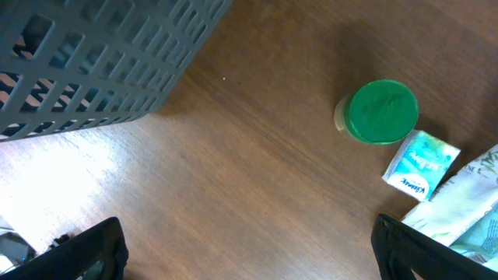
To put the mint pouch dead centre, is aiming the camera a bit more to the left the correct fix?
No.
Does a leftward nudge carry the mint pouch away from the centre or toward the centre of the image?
Toward the centre.
